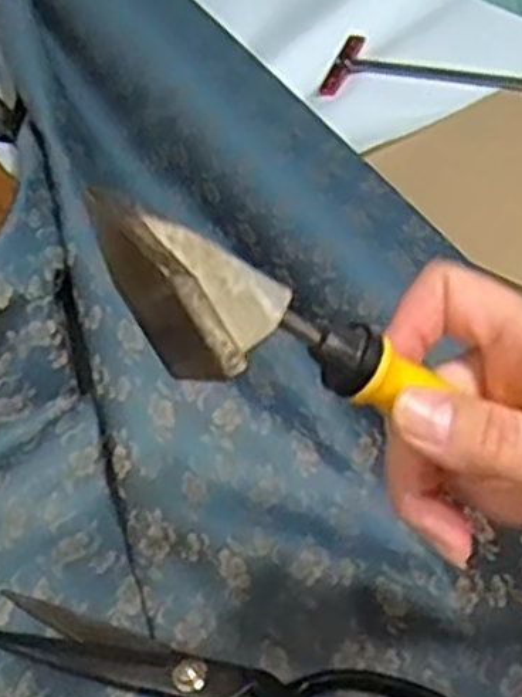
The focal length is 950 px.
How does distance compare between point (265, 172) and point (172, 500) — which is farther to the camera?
point (265, 172)

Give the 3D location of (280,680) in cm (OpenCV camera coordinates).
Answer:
(1.0, 16.2, 47.5)

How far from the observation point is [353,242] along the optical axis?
571 mm

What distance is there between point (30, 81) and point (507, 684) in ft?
1.723

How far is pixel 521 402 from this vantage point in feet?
0.920

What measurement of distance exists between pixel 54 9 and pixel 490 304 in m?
0.670

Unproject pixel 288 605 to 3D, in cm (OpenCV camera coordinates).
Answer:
(1.5, 13.0, 49.0)

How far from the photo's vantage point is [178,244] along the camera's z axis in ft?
0.781

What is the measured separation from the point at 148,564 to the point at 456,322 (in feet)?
0.933

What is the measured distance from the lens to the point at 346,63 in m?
0.795

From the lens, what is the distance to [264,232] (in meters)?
0.608

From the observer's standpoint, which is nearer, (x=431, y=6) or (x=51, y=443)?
(x=51, y=443)

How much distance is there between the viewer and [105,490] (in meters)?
0.555

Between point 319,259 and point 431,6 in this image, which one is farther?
point 431,6

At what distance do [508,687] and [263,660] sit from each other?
0.120 meters

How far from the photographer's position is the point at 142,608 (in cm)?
50.4

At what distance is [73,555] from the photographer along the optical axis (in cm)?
53.5

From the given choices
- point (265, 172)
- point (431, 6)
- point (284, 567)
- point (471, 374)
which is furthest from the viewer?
point (431, 6)

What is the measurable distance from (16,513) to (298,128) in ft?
1.061

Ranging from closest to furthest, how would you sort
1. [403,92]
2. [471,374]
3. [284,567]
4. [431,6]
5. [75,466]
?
1. [471,374]
2. [284,567]
3. [75,466]
4. [403,92]
5. [431,6]

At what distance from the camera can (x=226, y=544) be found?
0.505 m

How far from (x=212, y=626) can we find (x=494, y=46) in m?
0.608

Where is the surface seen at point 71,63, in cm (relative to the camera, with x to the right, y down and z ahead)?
(-16.0, -24.2, 81.0)
